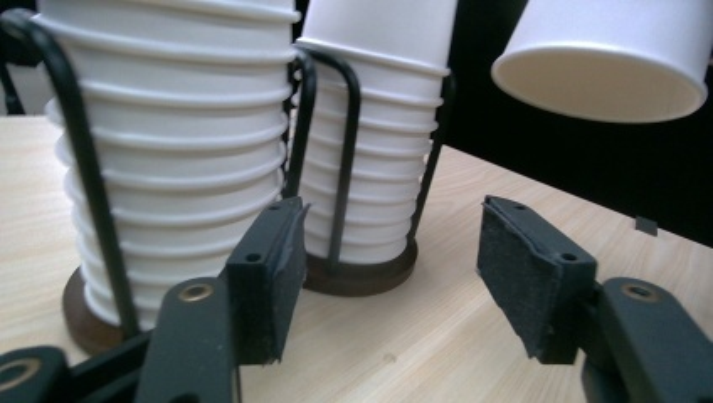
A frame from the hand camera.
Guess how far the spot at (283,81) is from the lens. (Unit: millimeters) 147 millimeters
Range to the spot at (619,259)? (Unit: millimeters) 319 millimeters
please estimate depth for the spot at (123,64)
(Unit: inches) 4.3 inches
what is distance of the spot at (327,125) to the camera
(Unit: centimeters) 18.8 centimeters
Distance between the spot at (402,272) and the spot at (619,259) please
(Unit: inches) 8.7 inches
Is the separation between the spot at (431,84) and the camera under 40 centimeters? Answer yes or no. yes
